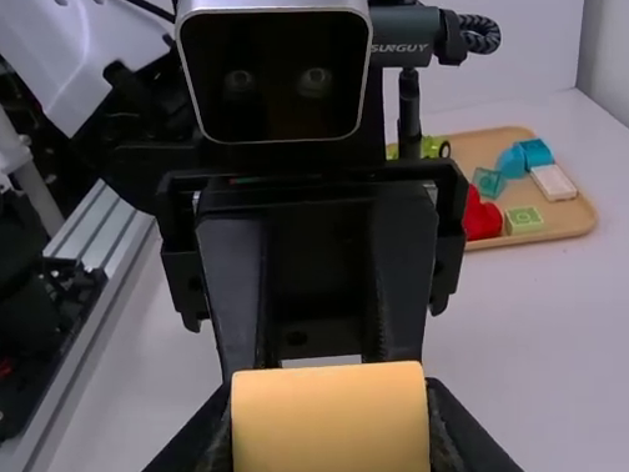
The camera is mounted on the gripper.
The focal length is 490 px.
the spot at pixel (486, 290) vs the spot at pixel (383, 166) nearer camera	The spot at pixel (383, 166).
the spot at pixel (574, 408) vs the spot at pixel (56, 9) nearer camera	The spot at pixel (56, 9).
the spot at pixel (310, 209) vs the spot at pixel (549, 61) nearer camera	The spot at pixel (310, 209).
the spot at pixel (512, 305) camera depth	44.6 cm.
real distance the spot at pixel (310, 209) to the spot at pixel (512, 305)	36.1 cm.
